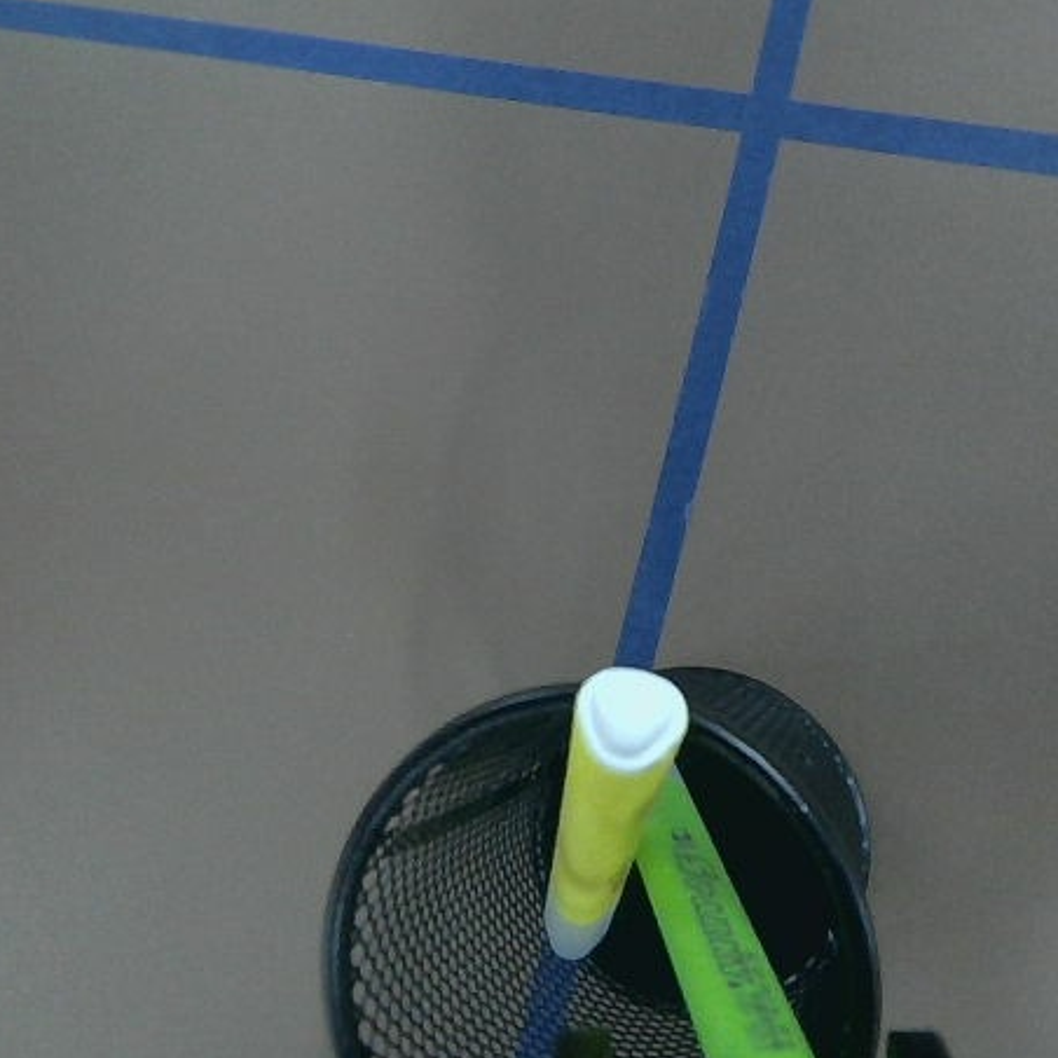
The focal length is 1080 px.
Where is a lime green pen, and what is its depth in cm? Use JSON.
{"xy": [712, 923], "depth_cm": 17.6}
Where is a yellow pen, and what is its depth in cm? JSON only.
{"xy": [598, 818], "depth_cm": 17.2}
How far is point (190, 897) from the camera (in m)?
0.288
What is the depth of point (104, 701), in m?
0.298
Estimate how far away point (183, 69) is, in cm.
31.1
